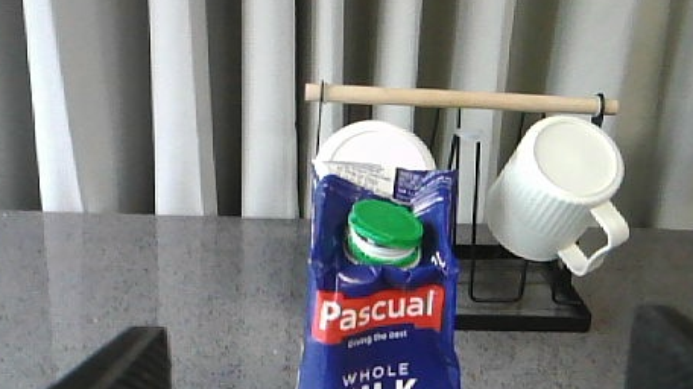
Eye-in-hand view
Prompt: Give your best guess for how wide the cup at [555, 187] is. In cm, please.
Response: Somewhere near 9.8 cm.

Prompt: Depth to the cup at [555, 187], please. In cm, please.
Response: The depth is 52.0 cm.

